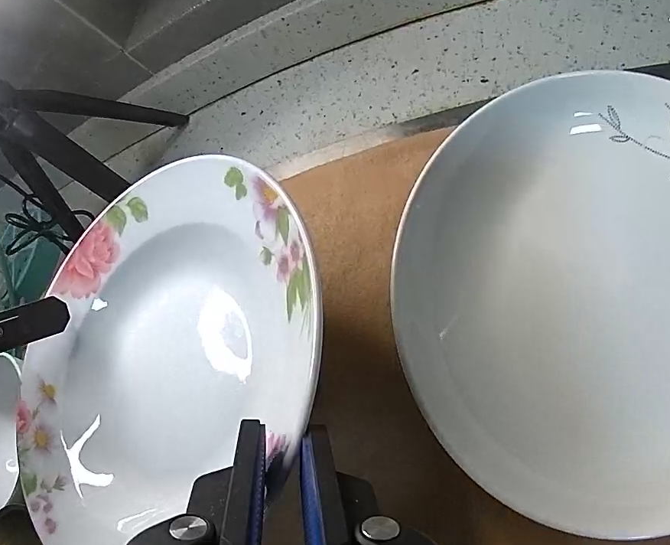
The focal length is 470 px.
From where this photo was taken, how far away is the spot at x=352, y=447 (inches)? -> 7.5 in
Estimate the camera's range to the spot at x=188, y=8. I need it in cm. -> 30.5 cm
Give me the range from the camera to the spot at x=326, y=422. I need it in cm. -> 20.0 cm
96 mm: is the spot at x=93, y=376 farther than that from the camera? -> yes
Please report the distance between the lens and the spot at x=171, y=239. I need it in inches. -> 7.7 in
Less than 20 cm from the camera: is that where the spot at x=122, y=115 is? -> no
